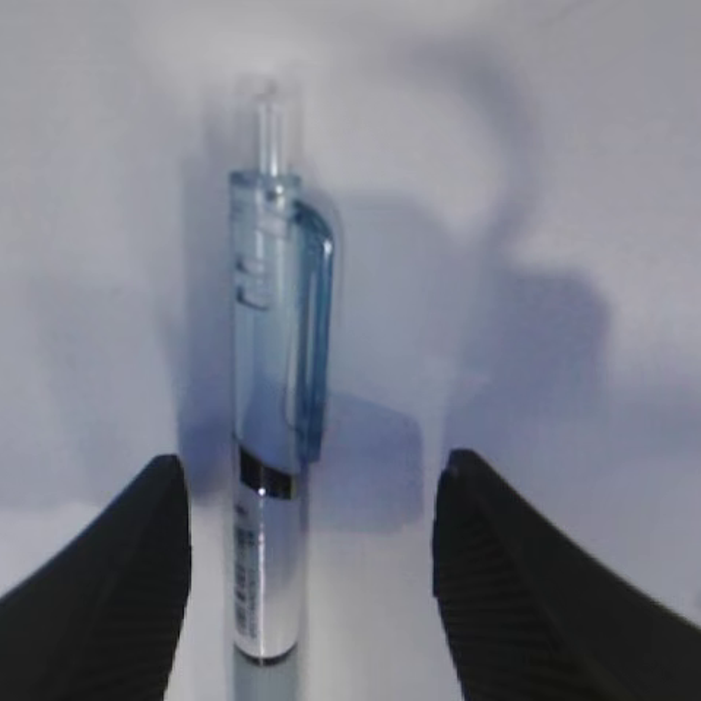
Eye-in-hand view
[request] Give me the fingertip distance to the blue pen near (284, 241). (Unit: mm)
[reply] 40 mm
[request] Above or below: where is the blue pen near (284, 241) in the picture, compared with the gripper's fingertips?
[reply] above
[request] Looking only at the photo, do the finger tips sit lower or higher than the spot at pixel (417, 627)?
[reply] higher
